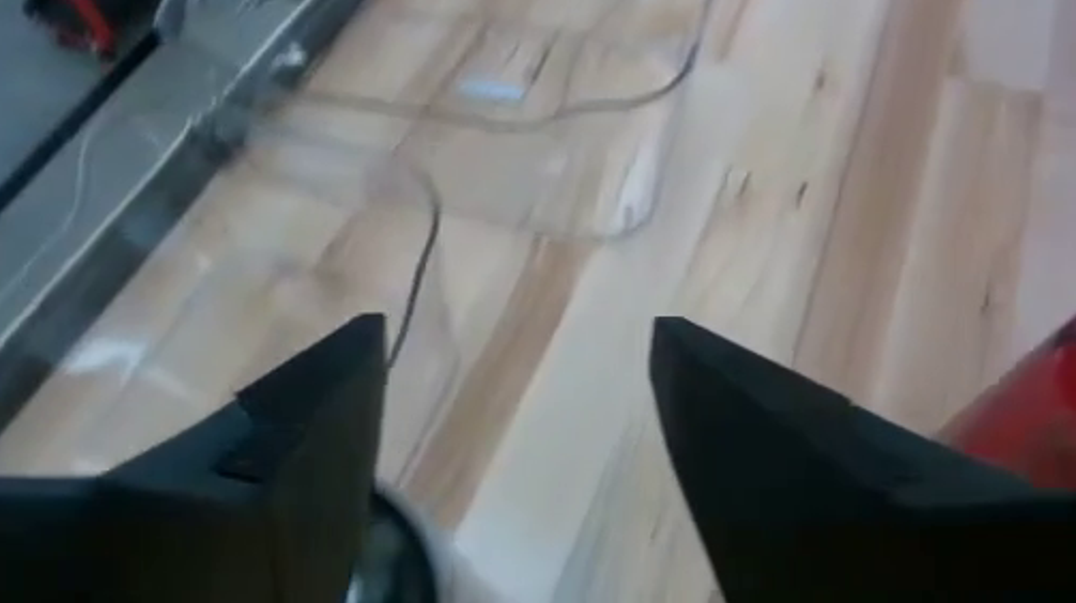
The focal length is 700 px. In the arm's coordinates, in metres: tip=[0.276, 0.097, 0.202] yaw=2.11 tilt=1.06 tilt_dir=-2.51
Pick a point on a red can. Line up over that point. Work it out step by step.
Red can: at (1047, 426)
Going straight down, the gripper lands: below the picture
Gap right in the picture ≈ 0.130 m
Gap up in the picture ≈ 0.022 m
Picture right, in the arm's axes = (cos(yaw), sin(yaw)) = (cos(2.11), sin(2.11)) = (-0.513, 0.858)
Picture up, in the arm's axes = (-sin(yaw), cos(yaw)) = (-0.858, -0.513)
Move = gap right × picture right + gap up × picture up = 0.130 × (-0.513, 0.858) + 0.022 × (-0.858, -0.513) = (-0.086, 0.100) m
Target = tip + move = (0.276, 0.097) + (-0.086, 0.100) = (0.190, 0.197) m
Length of the move = √((-0.086)² + 0.100²) = 0.132 m
Lined up already (within 0.02 m)? 0.132 ≥ 0.02, so no
